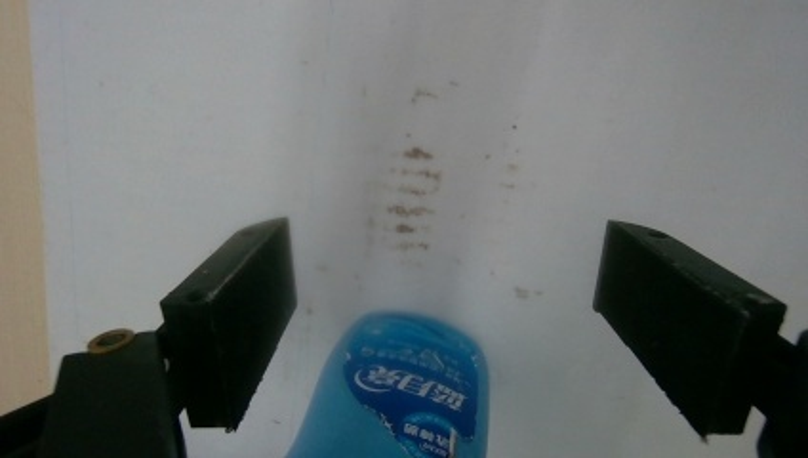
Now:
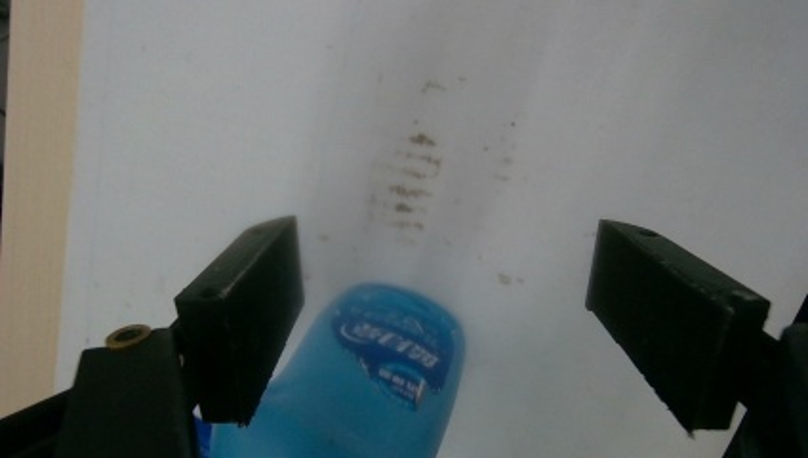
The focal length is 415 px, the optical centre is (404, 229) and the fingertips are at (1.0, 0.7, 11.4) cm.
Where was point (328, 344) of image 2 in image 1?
[344, 399]
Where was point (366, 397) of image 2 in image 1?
out of view
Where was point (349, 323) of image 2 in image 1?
[363, 368]
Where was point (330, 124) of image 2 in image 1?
[316, 146]
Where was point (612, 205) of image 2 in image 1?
[625, 206]
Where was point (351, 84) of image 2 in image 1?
[334, 101]
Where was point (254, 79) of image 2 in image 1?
[227, 105]
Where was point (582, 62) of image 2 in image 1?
[581, 54]
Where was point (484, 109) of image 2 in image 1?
[482, 114]
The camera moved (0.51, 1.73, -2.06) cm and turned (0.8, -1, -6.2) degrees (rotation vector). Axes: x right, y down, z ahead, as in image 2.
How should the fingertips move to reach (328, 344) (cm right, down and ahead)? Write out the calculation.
In image 1: (344, 399)
Lens distortion: small
Without the rotation = (344, 399) rotated by (-0.8, 1, 6.2) degrees = (333, 398)
Shift in y = 398 - 344 = 54 px
Pixels from centre = 398 - 229 = 169 px
Depth = (focal length * move down - pixels from centre * move ahead) / shift = (415 * 1.73 - 169 * (-2.06)) / 54 = (717.95 - (-348.14)) / 54 = 1066.09 / 54 = 19.7 cm
Right of the camera = (x - centre x) * depth / focal length = (328 - 404) * 19.7 / 415 = -3.6 cm
Down from the camera = (y - centre y) * depth / focal length = (344 - 229) * 19.7 / 415 = 5.5 cm
Offset = (right, down, depth) - fingertips = (-3.6, 5.5, 19.7) - (1.0, 0.7, 11.4) = (-4.6, 4.8, 8.3) cm
Between the fingers? no
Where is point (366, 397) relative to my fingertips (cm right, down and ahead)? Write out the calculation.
In image 1: out of view, so can't triangulate
Estimated depth ≈ 16.8 cm
Right of the camera = (x - centre x) * depth / focal length = (366 - 404) * 16.8 / 415 = -1.5 cm
Down from the camera = (y - centre y) * depth / focal length = (397 - 229) * 16.8 / 415 = 6.8 cm
Offset = (right, down, depth) - fingertips = (-1.5, 6.8, 16.8) - (1.0, 0.7, 11.4) = (-2.5, 6.1, 5.4) cm
Between the fingers? no
